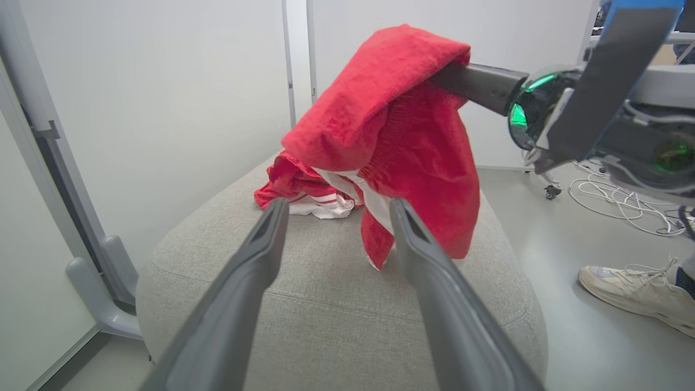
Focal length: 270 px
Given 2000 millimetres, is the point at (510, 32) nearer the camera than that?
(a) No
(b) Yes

(b)

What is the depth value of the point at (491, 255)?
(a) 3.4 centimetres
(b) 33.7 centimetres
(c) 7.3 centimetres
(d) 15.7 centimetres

(b)

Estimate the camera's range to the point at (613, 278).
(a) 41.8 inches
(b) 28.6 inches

(b)

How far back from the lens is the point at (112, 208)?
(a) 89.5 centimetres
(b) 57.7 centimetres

(b)

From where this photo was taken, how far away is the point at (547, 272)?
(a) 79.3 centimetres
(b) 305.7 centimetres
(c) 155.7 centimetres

(a)

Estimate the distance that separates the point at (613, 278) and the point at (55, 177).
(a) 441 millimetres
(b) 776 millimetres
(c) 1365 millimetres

(c)

